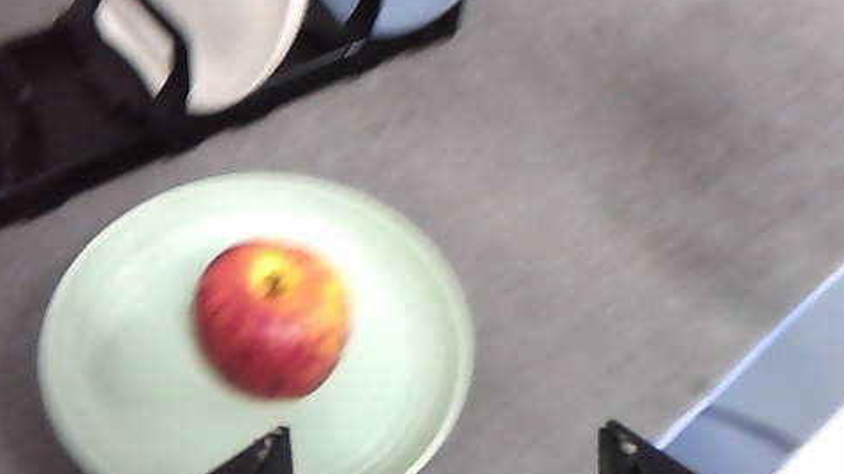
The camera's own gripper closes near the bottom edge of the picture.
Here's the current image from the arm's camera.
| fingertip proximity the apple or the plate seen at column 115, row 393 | the apple |
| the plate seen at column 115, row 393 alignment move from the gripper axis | 15.7 cm to the left, 10.8 cm down |
